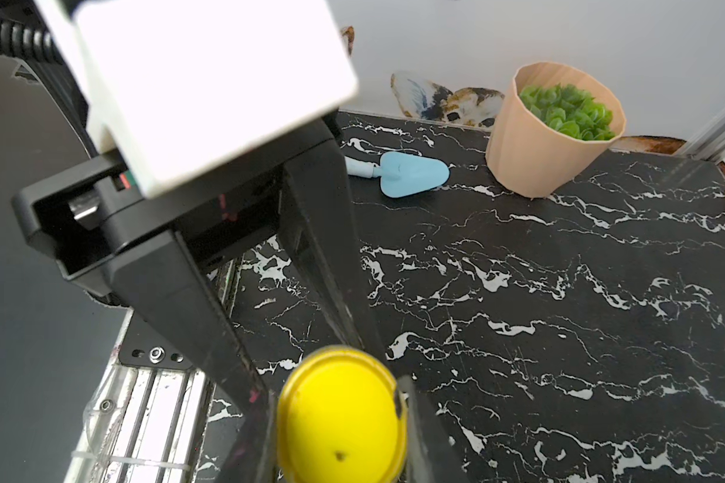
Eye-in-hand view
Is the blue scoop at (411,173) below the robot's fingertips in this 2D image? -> no
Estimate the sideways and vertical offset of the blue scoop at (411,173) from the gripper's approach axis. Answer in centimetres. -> right by 8.0 cm; down by 12.3 cm
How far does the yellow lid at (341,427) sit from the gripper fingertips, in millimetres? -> 6 mm
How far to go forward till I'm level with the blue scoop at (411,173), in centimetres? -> 40.2 cm
